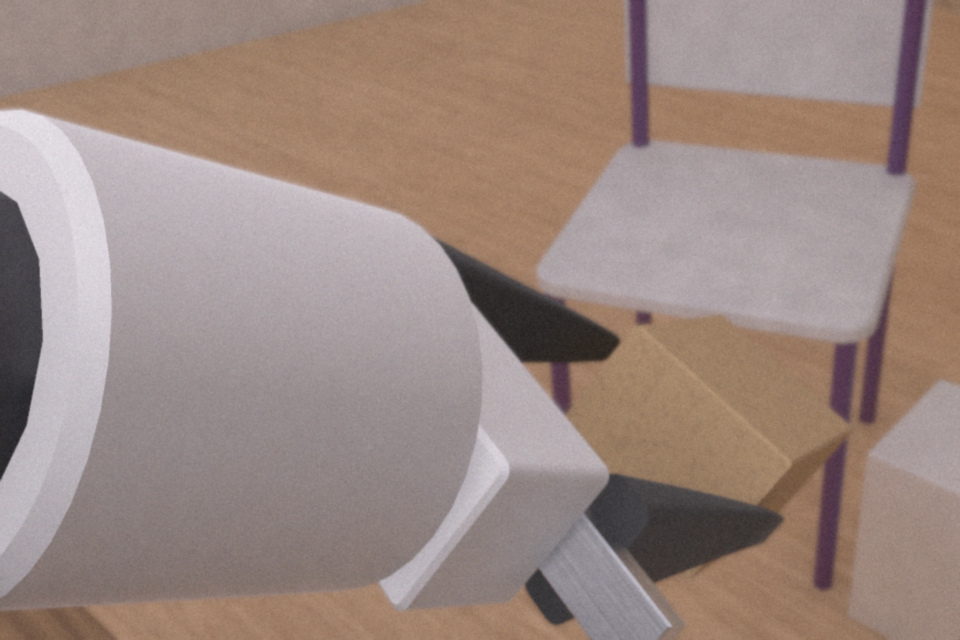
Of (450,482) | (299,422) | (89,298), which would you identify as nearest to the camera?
(89,298)

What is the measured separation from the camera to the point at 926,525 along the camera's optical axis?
57.79 inches

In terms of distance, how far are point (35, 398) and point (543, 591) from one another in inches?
4.81

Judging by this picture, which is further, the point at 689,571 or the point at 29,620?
the point at 29,620

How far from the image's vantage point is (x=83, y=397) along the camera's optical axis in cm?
15.4

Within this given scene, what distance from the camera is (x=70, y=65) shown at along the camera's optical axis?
350.0cm

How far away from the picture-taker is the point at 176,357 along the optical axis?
0.16 metres

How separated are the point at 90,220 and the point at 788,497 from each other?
247 millimetres

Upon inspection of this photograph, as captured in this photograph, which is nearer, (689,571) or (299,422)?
(299,422)

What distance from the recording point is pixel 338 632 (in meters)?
1.71

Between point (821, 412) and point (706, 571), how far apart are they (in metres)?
1.46

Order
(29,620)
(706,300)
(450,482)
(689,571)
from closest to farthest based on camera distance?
(450,482) → (689,571) → (29,620) → (706,300)

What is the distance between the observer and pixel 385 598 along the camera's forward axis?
5.767 ft

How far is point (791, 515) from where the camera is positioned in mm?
1818

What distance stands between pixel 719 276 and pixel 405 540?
137.5 centimetres

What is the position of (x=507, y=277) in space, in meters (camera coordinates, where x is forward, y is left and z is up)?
(0.307, -0.007, 0.011)

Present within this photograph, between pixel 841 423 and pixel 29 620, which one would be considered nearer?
pixel 841 423

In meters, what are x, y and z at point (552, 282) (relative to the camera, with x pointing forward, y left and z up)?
(1.575, -0.095, 0.049)

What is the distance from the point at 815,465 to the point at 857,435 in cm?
169.7

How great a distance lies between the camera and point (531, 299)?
31.0 cm

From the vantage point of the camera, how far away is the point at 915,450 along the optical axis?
1.47m

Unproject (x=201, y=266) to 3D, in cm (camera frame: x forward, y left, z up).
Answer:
(16.9, 3.9, 0.8)
